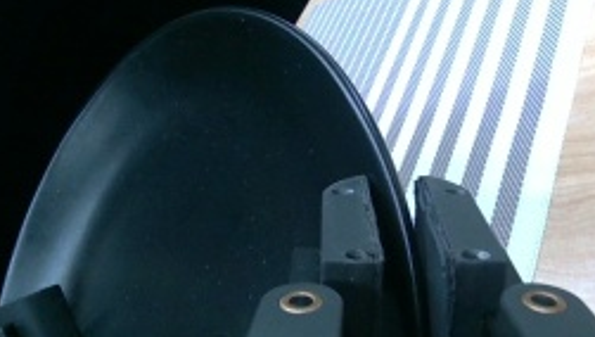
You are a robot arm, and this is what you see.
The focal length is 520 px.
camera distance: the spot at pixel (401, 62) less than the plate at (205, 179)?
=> no
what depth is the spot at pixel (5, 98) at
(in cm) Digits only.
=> 100.9
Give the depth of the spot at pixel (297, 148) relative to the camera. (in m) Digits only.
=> 0.146
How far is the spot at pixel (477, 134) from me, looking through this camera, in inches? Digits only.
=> 10.3
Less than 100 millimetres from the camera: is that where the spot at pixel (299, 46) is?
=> no
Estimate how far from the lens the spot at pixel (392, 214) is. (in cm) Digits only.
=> 9.3
